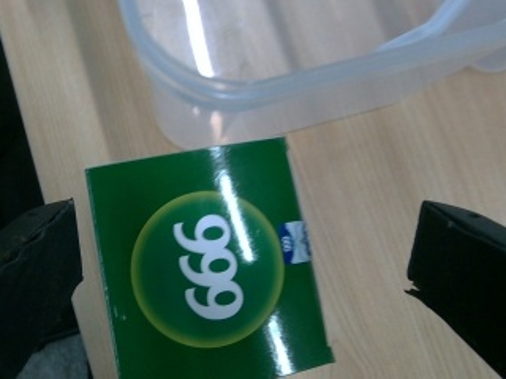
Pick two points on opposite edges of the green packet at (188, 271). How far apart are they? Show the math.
True size ≈ 7.4 cm
Opposite edges: (105, 285), (309, 251)
Size in the image = √((309 - 105)² + (285 - 251)²) = 207 px
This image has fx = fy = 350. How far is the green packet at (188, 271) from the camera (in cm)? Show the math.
Distance from the camera = focal length × true size / size in the image = 350 × 7.4 / 207 = 12.5 cm
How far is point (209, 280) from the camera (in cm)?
12.1
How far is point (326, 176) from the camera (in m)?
0.214
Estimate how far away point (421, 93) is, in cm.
23.1
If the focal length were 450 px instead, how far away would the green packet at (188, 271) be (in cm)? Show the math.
Distance from the camera = focal length × true size / size in the image = 450 × 7.4 / 207 = 16.1 cm
